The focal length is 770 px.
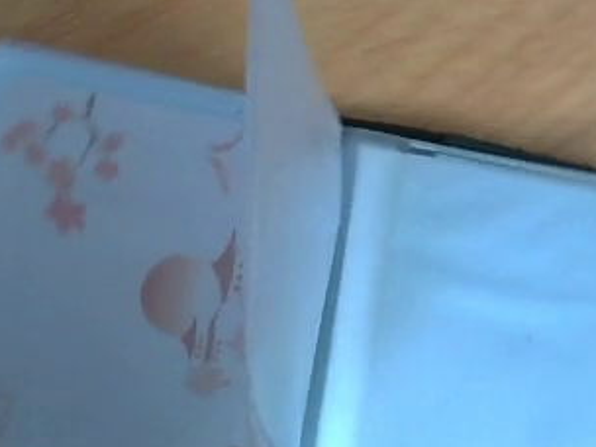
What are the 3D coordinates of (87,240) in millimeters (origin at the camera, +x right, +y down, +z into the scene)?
(-35, 3, 127)

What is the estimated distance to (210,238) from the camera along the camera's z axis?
0.130 metres

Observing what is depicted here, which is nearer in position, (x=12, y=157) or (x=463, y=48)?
(x=12, y=157)

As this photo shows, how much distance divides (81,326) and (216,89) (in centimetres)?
4.7

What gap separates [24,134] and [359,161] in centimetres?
5.7

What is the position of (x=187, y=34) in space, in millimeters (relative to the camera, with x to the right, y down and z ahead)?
(-20, -34, 138)

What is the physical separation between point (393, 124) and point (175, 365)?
6.0 centimetres

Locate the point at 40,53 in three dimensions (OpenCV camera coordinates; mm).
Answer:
(-43, -28, 128)

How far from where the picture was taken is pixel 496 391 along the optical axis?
0.446 feet

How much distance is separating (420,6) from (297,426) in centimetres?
8.0

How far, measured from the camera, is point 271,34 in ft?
0.455

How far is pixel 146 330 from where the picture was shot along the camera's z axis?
12.8 cm

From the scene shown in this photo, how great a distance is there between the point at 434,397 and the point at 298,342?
26mm

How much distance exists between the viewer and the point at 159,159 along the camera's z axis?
0.129 meters

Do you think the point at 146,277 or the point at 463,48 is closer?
the point at 146,277

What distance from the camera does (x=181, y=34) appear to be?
13.7cm

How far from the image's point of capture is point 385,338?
0.133 metres

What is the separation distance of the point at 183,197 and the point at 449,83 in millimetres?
57

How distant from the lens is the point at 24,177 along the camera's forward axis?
0.126 m

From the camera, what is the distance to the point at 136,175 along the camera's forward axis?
0.128 metres
